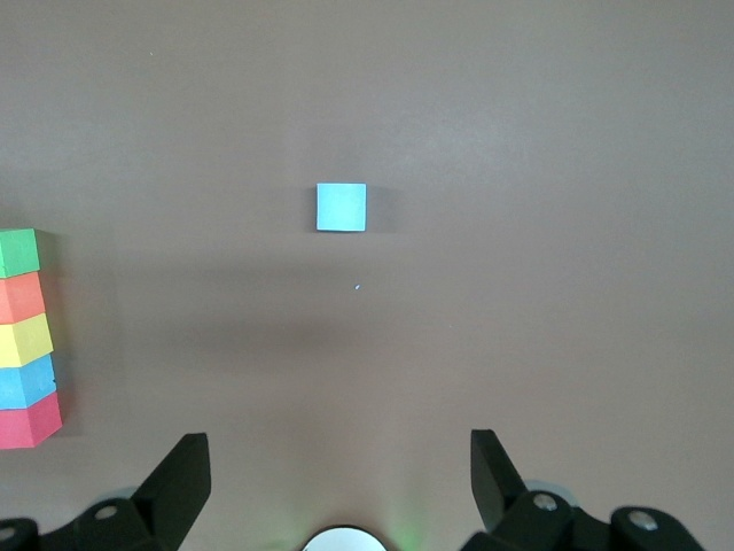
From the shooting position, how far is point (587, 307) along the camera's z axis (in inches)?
25.05

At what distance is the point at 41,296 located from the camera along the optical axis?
63.8cm

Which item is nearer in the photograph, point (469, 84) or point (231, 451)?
point (469, 84)

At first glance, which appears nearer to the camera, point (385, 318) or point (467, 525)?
point (385, 318)

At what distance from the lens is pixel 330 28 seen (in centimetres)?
57.1

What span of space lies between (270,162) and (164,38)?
8.15 inches

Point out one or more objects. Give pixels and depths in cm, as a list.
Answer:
- column [24,344]: 60.5 cm

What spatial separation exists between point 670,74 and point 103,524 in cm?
73.4

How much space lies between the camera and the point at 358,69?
580 mm

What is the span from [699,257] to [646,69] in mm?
269

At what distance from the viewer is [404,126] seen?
59.3 centimetres

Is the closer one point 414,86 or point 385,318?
point 414,86

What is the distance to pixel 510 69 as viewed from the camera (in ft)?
1.90

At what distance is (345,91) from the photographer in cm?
58.5

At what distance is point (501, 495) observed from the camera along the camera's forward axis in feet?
0.38

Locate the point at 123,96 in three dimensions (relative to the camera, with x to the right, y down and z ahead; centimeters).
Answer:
(-33.0, -24.1, 58.9)

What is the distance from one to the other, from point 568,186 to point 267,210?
41.5 cm

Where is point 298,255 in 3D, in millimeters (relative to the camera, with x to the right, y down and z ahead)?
(-100, -31, 626)
